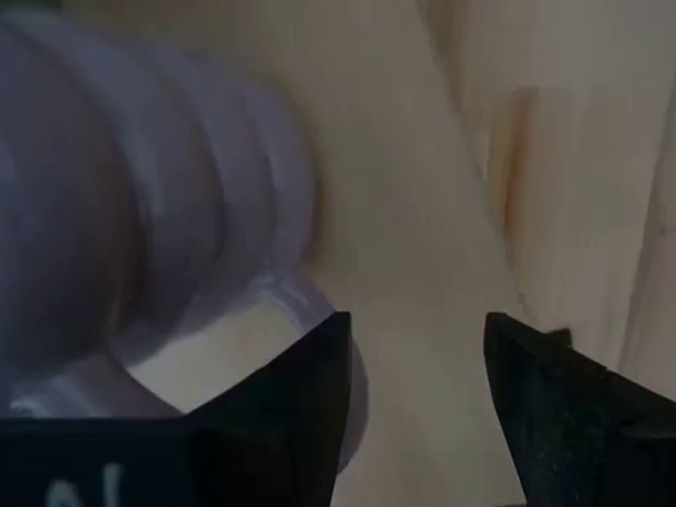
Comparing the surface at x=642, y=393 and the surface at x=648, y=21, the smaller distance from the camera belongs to the surface at x=642, y=393.
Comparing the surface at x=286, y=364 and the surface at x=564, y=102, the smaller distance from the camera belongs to the surface at x=286, y=364.
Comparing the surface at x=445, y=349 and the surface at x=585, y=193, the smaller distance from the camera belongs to the surface at x=445, y=349.
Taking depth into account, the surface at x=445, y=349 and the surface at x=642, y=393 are 0.095 m apart.
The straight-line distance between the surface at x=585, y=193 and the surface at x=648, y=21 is 0.095 m.
